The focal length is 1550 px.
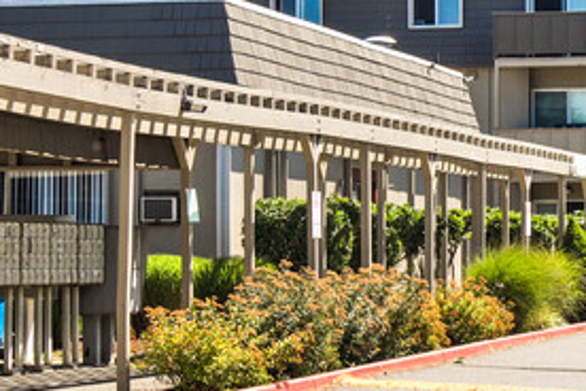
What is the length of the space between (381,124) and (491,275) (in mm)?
3618

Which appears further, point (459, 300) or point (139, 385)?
point (459, 300)

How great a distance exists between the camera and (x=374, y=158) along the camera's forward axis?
2144 centimetres

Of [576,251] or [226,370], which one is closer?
[226,370]

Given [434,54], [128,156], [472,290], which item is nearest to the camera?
[128,156]

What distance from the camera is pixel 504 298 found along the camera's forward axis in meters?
21.6

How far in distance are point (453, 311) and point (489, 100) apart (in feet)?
68.8

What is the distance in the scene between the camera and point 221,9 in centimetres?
2078

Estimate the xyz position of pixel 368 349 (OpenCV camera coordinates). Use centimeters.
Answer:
(82, 167, 1688)

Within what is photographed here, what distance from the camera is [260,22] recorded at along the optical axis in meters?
21.9

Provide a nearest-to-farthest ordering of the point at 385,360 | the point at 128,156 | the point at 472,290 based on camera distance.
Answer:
the point at 128,156
the point at 385,360
the point at 472,290

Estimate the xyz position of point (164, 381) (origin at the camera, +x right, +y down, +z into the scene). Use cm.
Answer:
(-124, 180, 1531)

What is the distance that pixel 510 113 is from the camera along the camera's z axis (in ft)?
131

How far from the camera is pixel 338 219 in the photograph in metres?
24.0

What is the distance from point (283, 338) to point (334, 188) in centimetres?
1319

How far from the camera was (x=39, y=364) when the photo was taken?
53.1 feet

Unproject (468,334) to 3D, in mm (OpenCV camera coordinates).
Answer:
(2217, 1763, 19611)

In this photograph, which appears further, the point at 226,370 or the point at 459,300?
the point at 459,300

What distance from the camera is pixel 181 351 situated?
13960 millimetres

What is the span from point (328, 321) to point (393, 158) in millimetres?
6486

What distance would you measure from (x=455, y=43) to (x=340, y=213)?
16.5 metres

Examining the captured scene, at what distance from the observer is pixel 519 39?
38.6 metres

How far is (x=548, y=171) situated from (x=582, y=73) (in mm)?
14752
